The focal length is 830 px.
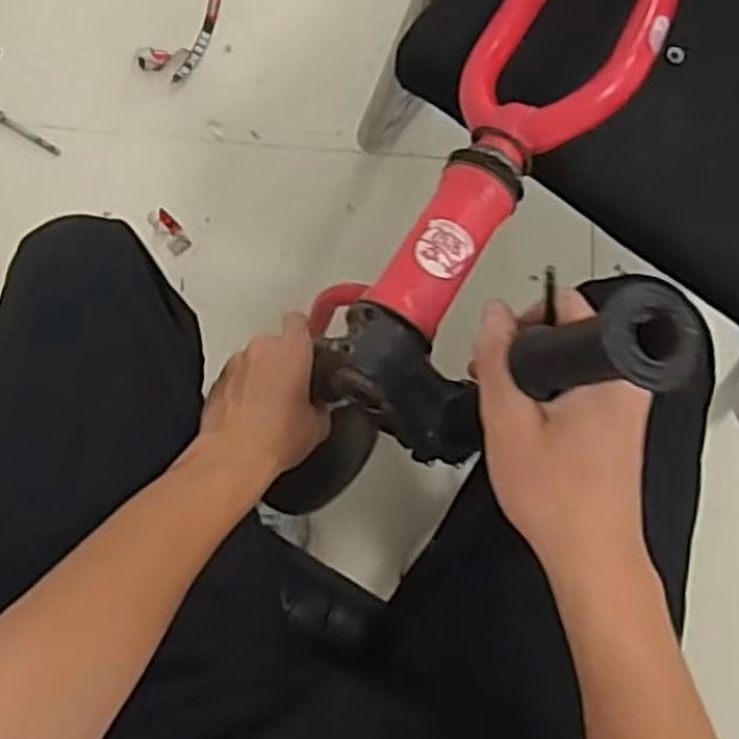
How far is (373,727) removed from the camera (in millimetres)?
490

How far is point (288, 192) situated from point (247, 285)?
0.129 metres

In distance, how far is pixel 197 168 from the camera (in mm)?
1005

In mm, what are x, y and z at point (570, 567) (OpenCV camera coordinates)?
(82, 77, 381)

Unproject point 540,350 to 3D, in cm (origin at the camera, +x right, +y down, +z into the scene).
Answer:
(7.3, -1.3, 37.8)

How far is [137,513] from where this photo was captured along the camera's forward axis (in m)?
0.456

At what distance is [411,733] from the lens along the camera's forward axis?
0.490 m

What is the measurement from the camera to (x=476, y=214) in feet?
1.557

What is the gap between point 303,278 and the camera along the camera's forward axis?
39.55 inches

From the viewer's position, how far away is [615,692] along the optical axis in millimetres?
383

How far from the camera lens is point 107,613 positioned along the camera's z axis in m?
0.399

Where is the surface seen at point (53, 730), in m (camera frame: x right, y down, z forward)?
(-0.128, 0.138, 0.360)

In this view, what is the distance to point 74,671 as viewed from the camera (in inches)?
14.79

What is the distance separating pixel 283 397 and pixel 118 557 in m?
0.166
